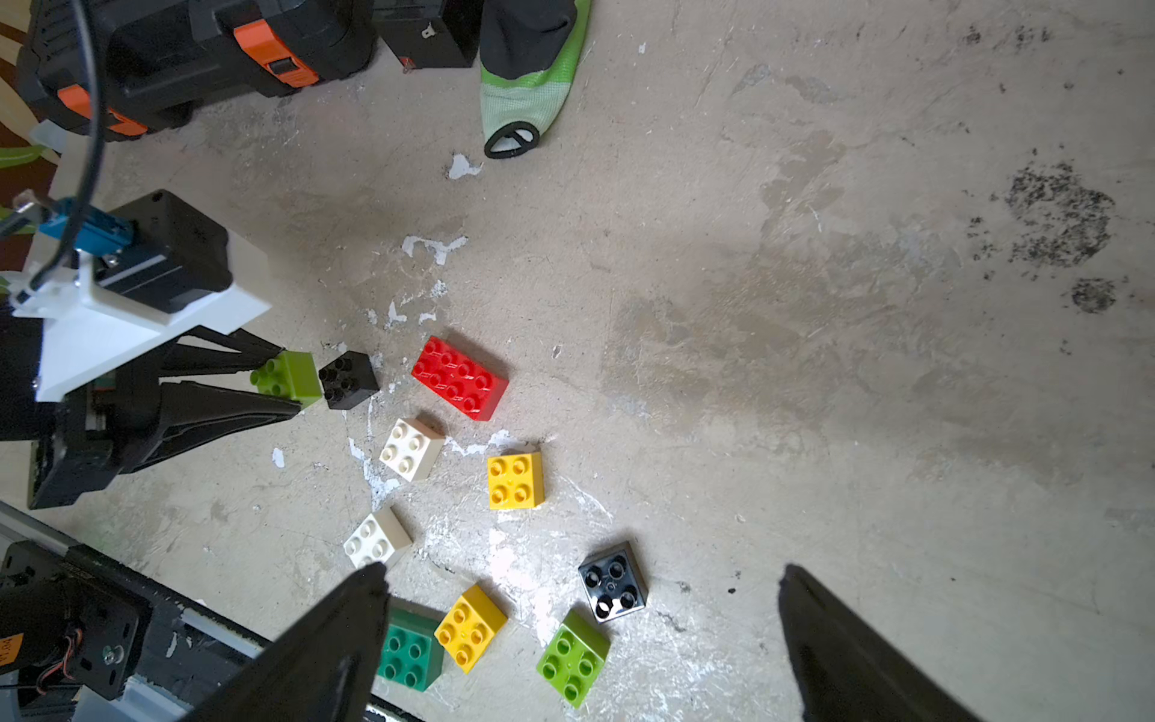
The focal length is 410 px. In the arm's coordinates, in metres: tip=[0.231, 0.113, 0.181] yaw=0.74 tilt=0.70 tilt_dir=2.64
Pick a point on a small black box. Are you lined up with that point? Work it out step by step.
Small black box: pixel (431, 31)
Spot straight below the gripper: (647, 497)
Offset right in the picture ≈ -0.152 m
Offset up in the picture ≈ 0.320 m
Picture right, in the arm's axes = (cos(yaw), sin(yaw)) = (cos(0.74), sin(0.74)) = (0.738, 0.674)
Picture up, in the arm's axes = (-sin(yaw), cos(yaw)) = (-0.674, 0.738)
Move = offset right × picture right + offset up × picture up = -0.152 × (0.738, 0.674) + 0.320 × (-0.674, 0.738) = (-0.328, 0.134) m
Goal = tip + move = (0.231, 0.113) + (-0.328, 0.134) = (-0.097, 0.247) m
Length of the move = √((-0.328)² + 0.134²) = 0.354 m
Lined up (within 0.02 m)? 0.354 ≥ 0.02, so no
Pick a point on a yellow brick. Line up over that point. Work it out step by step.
Yellow brick: pixel (467, 630)
Spot straight below the gripper: (647, 497)
Offset right in the picture ≈ -0.115 m
Offset up in the picture ≈ -0.080 m
Picture right, in the arm's axes = (cos(yaw), sin(yaw)) = (cos(0.74), sin(0.74)) = (0.738, 0.674)
Picture up, in the arm's axes = (-sin(yaw), cos(yaw)) = (-0.674, 0.738)
Move = offset right × picture right + offset up × picture up = -0.115 × (0.738, 0.674) + (-0.080) × (-0.674, 0.738) = (-0.031, -0.137) m
Goal = tip + move = (0.231, 0.113) + (-0.031, -0.137) = (0.200, -0.024) m
Length of the move = √((-0.031)² + (-0.137)²) = 0.140 m
Lined up before the move (within 0.02 m)? 0.140 ≥ 0.02, so no
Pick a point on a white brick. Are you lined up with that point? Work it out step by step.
White brick: pixel (415, 444)
Spot straight below the gripper: (647, 497)
Offset right in the picture ≈ -0.158 m
Offset up in the picture ≈ 0.030 m
Picture right, in the arm's axes = (cos(yaw), sin(yaw)) = (cos(0.74), sin(0.74)) = (0.738, 0.674)
Picture up, in the arm's axes = (-sin(yaw), cos(yaw)) = (-0.674, 0.738)
Move = offset right × picture right + offset up × picture up = -0.158 × (0.738, 0.674) + 0.030 × (-0.674, 0.738) = (-0.137, -0.084) m
Goal = tip + move = (0.231, 0.113) + (-0.137, -0.084) = (0.094, 0.029) m
Length of the move = √((-0.137)² + (-0.084)²) = 0.161 m
Lined up (within 0.02 m)? 0.161 ≥ 0.02, so no
